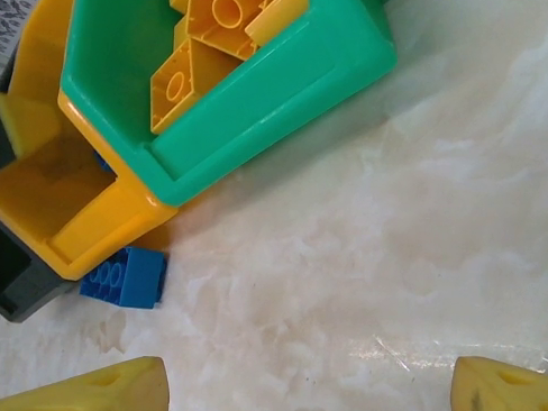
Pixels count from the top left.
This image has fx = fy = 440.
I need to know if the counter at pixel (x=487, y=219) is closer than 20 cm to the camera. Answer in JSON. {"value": true}
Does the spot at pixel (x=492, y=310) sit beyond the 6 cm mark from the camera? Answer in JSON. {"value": true}
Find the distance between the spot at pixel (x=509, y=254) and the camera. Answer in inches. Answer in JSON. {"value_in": 4.6}
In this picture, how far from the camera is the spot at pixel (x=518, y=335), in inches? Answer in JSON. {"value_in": 4.3}
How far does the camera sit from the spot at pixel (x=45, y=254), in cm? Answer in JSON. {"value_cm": 25.9}
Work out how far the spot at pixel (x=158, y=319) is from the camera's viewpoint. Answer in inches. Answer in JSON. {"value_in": 9.8}
